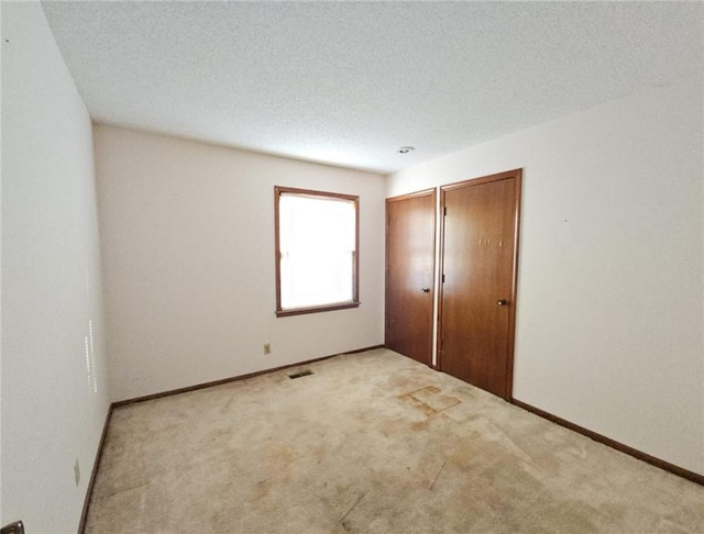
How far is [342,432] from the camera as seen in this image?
249cm

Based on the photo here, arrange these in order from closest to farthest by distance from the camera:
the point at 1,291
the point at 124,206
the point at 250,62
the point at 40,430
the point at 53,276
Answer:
the point at 1,291
the point at 40,430
the point at 53,276
the point at 250,62
the point at 124,206

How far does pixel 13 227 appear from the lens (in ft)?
3.49

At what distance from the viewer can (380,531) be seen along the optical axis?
5.27 feet

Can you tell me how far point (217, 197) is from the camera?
3.28 meters

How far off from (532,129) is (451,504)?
291 centimetres

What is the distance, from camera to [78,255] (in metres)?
1.96

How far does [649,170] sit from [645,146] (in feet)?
0.55

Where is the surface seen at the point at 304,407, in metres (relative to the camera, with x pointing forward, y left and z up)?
(2.89, 0.44, -1.29)

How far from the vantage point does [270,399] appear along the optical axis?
304 cm

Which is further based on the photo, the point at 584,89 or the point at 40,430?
the point at 584,89

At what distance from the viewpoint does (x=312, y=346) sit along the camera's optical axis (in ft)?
13.1

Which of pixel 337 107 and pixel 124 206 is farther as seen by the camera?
pixel 124 206

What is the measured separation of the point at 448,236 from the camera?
11.6 feet

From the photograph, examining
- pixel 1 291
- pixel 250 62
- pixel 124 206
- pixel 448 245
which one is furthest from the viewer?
pixel 448 245

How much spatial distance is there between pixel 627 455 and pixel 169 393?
12.6 ft

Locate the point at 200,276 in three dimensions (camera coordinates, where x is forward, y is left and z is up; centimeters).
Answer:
(323, 155, -10)

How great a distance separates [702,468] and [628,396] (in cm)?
48

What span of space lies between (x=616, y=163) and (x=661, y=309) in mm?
1050

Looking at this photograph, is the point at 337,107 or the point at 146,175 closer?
the point at 337,107

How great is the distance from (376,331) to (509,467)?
8.69 ft

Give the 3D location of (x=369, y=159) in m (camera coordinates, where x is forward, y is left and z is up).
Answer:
(3.75, -0.20, 1.28)

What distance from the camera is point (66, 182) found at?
176 cm
